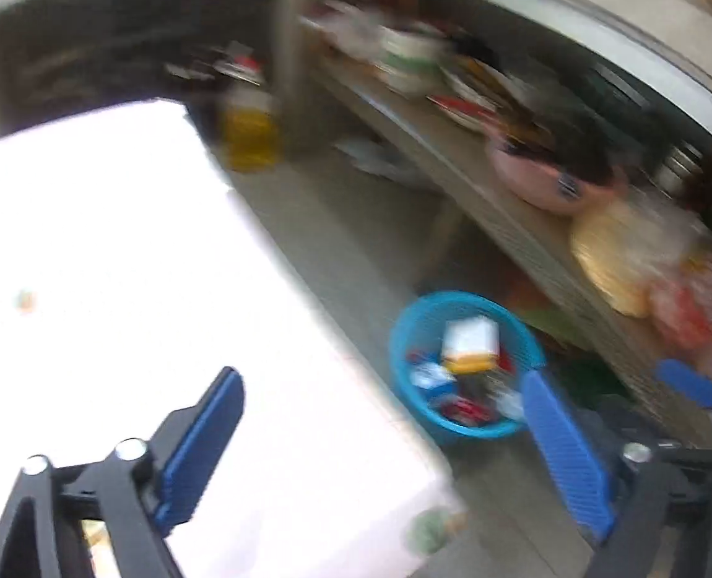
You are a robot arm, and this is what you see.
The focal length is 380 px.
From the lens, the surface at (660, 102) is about 20in away.
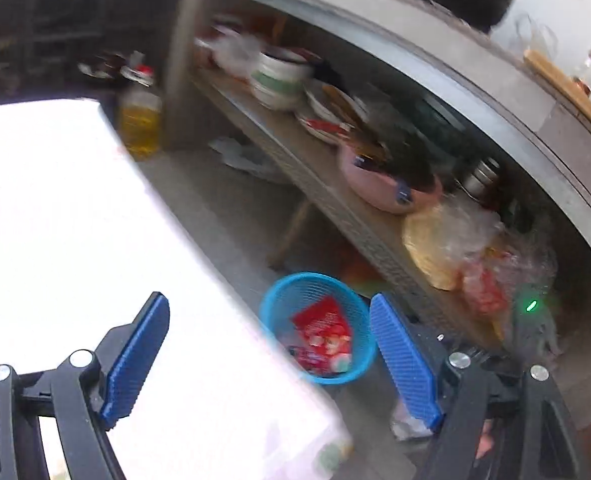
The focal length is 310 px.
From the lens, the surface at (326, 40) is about 39in away.
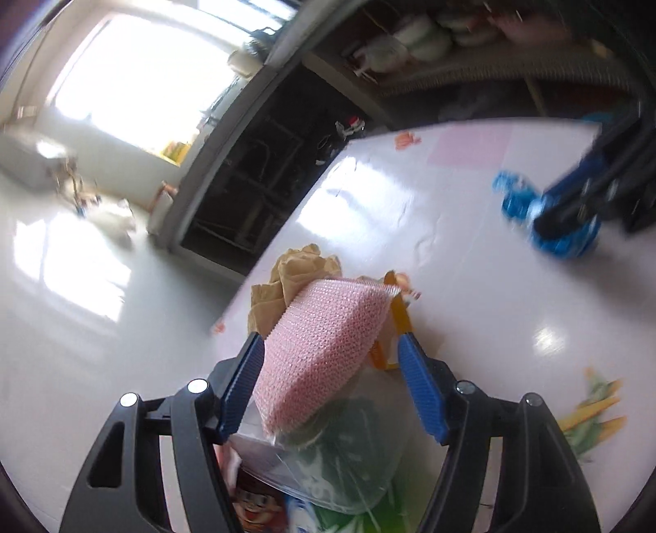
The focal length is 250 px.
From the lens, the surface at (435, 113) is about 36in away.
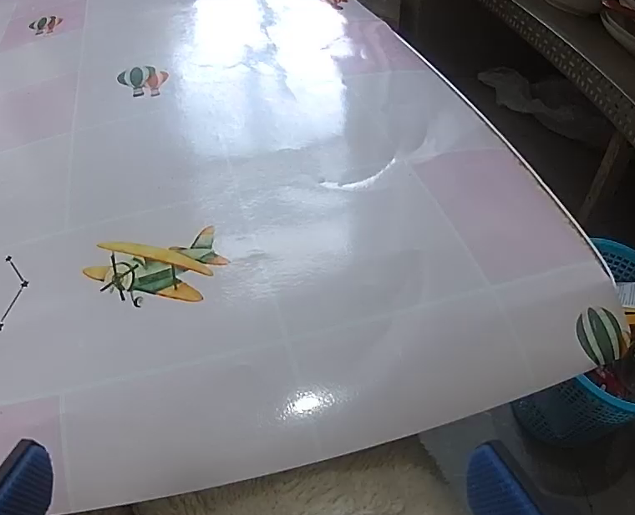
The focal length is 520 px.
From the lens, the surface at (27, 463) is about 4in away.
